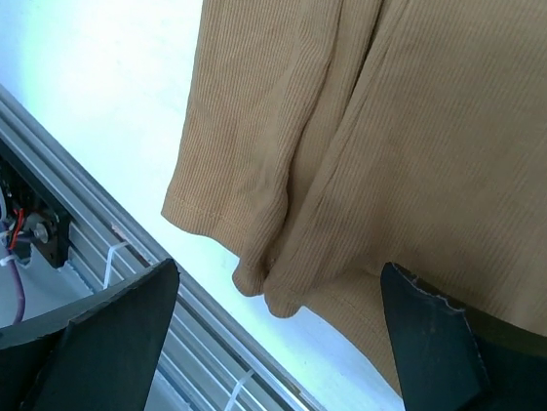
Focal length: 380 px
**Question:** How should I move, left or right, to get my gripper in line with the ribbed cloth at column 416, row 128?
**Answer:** Right

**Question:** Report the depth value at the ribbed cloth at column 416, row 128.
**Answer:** Roughly 13.8 cm

